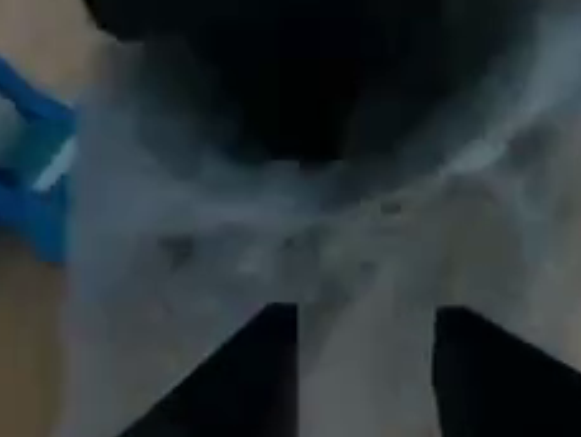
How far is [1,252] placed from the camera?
1.003 ft

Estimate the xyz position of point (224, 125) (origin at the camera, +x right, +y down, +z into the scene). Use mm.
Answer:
(-17, -24, 209)

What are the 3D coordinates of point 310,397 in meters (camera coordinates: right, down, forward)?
(0.006, 0.058, 0.269)

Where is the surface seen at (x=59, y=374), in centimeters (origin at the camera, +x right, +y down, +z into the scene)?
(-8.0, 5.4, 28.3)

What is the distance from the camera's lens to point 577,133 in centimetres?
29.4

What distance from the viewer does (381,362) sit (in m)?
0.27

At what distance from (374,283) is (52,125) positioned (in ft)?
0.40

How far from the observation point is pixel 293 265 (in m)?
0.28

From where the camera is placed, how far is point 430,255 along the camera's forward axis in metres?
0.28

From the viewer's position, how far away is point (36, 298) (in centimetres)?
29.7

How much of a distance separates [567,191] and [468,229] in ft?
0.12

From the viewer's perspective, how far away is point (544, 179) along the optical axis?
288mm

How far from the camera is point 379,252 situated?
28.4cm

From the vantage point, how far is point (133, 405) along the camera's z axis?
276 millimetres
